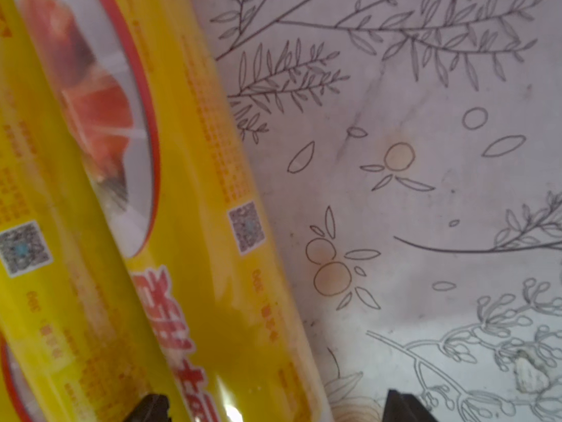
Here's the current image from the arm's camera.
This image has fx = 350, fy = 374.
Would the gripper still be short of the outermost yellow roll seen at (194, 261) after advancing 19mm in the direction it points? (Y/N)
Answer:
N.
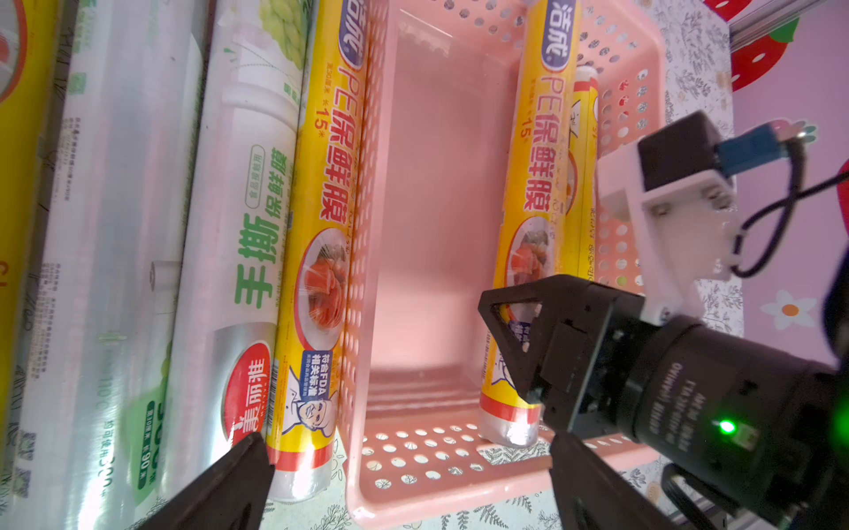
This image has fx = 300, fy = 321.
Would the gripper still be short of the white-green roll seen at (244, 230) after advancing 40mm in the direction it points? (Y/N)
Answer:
Y.
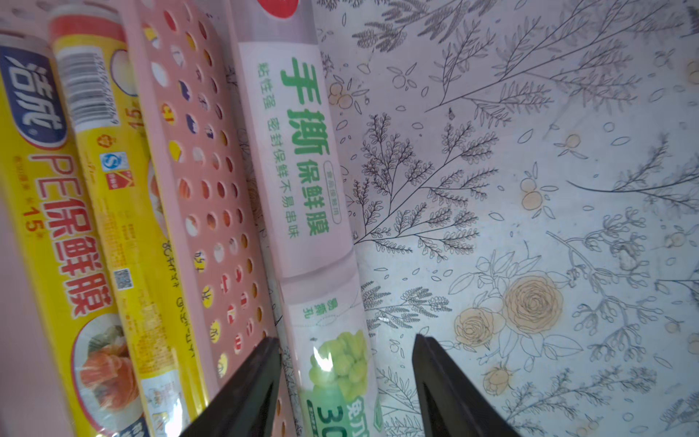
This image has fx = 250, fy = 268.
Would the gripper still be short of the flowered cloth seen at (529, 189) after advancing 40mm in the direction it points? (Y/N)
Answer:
Y.
